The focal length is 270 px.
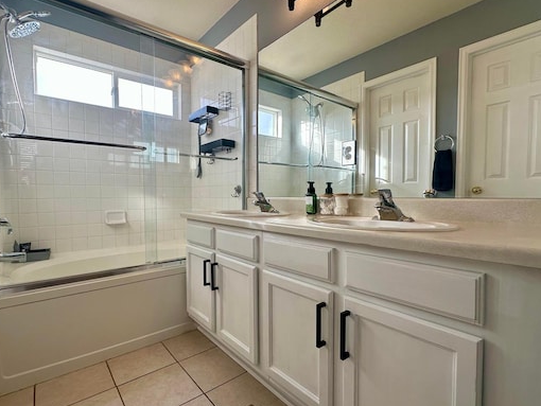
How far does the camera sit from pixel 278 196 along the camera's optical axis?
196 cm

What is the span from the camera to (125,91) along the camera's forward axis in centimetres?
242

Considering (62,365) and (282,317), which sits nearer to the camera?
(282,317)

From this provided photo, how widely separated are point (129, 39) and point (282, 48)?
1242 millimetres

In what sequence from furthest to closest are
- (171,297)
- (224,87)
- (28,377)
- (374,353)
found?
(224,87)
(171,297)
(28,377)
(374,353)

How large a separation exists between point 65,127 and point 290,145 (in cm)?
193

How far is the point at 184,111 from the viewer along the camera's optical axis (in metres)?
2.56

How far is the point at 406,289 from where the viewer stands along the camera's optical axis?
742 millimetres

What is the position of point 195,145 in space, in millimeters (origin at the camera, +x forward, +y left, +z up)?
(2585, 725, 547)

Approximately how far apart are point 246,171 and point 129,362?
4.82 feet

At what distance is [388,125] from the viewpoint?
4.46 feet

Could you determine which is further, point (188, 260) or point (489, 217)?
point (188, 260)

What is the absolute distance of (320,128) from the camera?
1.71m

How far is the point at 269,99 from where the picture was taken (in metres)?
2.01

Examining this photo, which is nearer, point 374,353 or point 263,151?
point 374,353

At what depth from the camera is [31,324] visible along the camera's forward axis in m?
1.33

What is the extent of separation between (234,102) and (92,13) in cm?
104

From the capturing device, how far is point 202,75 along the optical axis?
95.9 inches

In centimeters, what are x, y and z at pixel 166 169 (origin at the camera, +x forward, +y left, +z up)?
(243, 95, 31)

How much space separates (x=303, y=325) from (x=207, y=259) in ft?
2.33

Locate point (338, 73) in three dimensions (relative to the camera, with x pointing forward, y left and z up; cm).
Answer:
(157, -38, 73)

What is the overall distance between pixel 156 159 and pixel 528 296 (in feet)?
7.93

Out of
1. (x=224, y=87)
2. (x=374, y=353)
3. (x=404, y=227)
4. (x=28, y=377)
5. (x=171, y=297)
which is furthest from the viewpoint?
(x=224, y=87)
